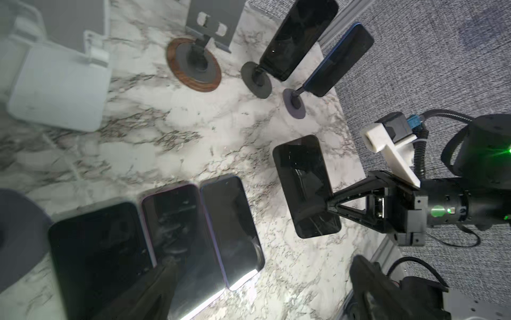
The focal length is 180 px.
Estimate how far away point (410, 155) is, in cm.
22.8
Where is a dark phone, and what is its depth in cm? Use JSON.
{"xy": [311, 15], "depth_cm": 29.5}
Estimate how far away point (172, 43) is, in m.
0.295
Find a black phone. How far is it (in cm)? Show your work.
Position in the image: (299, 159)
Edges: (293, 140), (319, 235)
Apparent size = √((319 − 293)² + (235 − 140)²) = 98 px
Real size ≈ 13.9 cm
Depth = focal length × real size / apparent size = 180 × 13.9 / 98 = 25.5 cm
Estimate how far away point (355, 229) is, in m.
0.499
